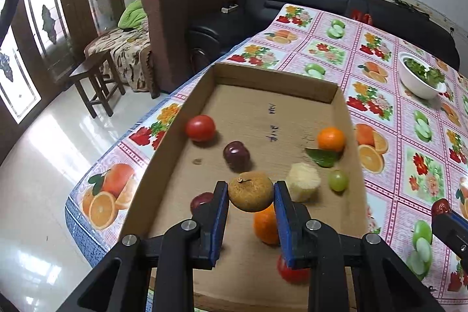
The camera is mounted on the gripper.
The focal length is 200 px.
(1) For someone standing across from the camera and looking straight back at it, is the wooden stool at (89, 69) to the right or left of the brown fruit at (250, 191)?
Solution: Right
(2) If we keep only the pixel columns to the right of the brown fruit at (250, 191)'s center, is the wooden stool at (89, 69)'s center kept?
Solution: No
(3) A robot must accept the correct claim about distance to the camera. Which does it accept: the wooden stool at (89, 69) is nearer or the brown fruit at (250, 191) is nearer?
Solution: The brown fruit is nearer
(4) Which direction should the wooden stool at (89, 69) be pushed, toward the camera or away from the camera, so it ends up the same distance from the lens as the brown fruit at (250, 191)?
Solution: Toward the camera
